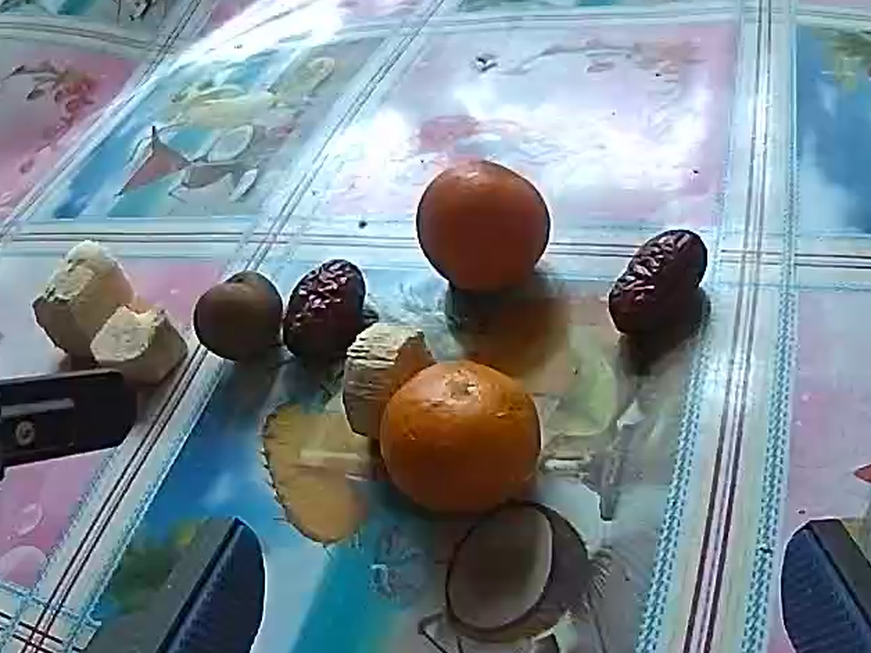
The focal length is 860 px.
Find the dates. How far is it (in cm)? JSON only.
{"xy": [325, 307], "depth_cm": 22.4}
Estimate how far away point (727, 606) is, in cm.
15.8
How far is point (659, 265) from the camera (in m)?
0.210
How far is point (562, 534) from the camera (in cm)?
17.8
